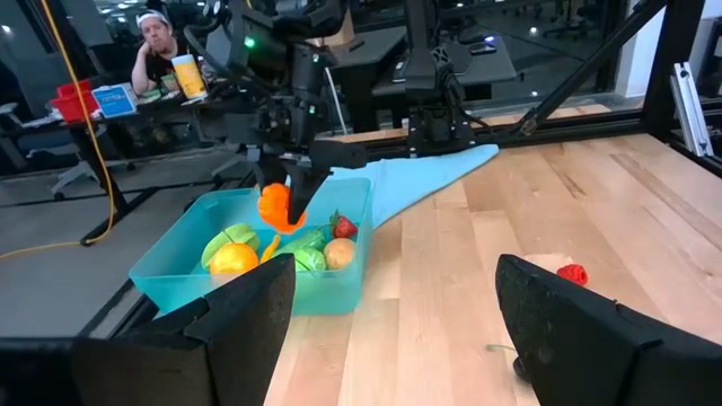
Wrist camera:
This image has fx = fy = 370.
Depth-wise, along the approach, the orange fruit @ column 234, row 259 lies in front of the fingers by twenty-seven centimetres.
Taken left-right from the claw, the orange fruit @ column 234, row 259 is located sixteen centimetres left.
